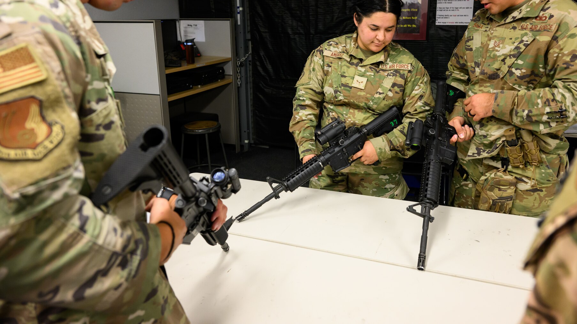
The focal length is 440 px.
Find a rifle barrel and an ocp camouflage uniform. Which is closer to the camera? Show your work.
Rifle barrel: at (423, 238), depth ≈ 109.3 cm
Ocp camouflage uniform: at (527, 99), depth ≈ 137.3 cm
Comparison: 109.3 < 137.3
Closer: rifle barrel
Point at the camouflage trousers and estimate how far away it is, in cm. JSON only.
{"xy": [507, 184], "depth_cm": 145.6}
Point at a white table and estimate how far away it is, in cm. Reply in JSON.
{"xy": [353, 263], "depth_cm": 109.4}
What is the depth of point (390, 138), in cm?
155.8
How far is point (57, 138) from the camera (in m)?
0.584
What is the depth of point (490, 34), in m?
1.518
